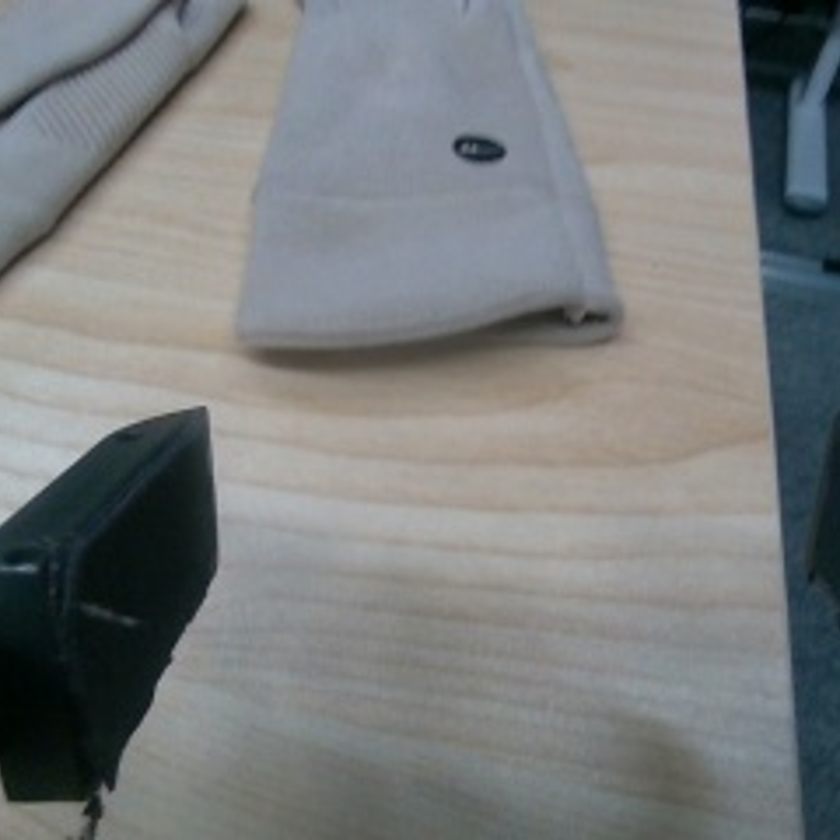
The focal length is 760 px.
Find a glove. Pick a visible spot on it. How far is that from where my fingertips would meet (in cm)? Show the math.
Where the fingertips would meet: pixel (496, 463), depth ≈ 11.2 cm
Glove: pixel (425, 218), depth ≈ 18.4 cm
Ahead = object depth − fingertip depth = 18.4 − 11.2 = 7.2 cm
Right of the fingertips ≈ -1.1 cm
Down from the fingertips ≈ -5.5 cm
Straight-line distance = √(ahead² + right² + down²) = √(7.2² + (-1.1)² + (-5.5)²) = 9.1 cm
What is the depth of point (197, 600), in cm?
9.1
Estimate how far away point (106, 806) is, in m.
0.107
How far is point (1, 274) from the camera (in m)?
0.184
